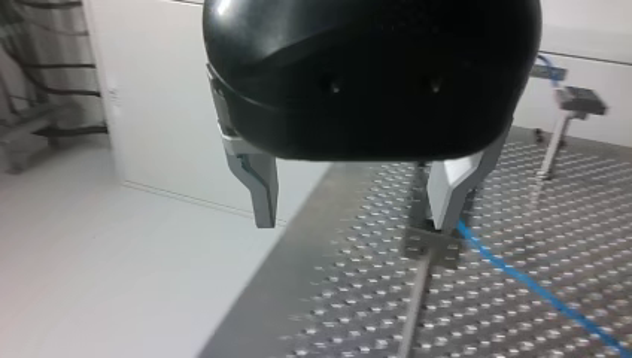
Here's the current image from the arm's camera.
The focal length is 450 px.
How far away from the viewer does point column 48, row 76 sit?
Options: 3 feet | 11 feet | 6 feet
6 feet

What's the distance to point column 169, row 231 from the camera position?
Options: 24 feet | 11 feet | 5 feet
5 feet

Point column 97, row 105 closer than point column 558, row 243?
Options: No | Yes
No

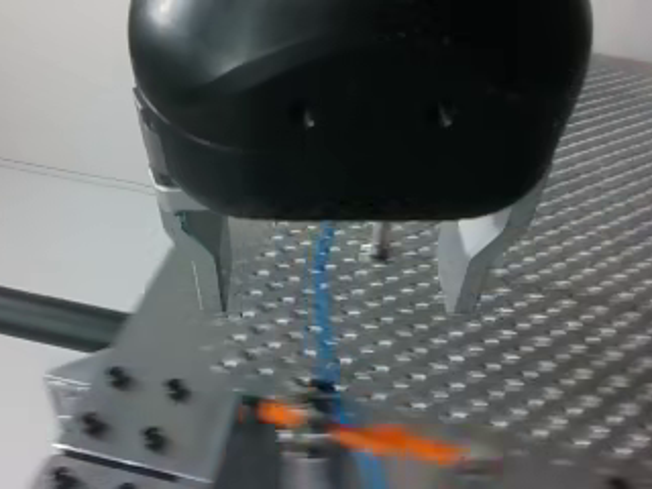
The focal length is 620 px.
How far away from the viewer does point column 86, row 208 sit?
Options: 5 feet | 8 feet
5 feet

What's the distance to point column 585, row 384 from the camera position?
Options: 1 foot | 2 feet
1 foot

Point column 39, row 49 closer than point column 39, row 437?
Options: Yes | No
No

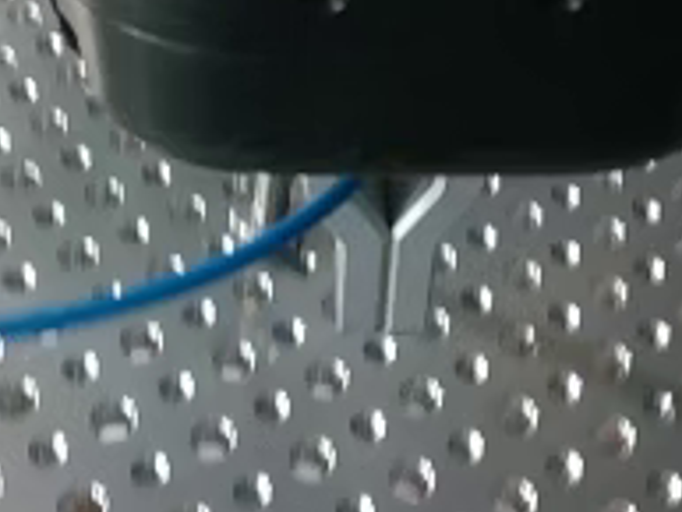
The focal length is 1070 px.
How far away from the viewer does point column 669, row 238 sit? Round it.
1 foot

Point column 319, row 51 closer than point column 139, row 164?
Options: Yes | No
Yes

